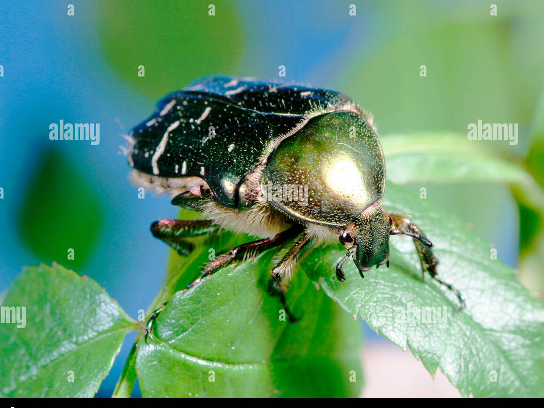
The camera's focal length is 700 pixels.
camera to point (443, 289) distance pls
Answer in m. 0.037 metres, roughly.
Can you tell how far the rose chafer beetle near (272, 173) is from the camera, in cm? Maybe 3.7 centimetres.
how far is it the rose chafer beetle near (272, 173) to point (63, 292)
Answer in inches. I'd say 0.5 inches.
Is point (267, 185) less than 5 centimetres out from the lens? yes
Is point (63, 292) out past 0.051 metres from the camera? no
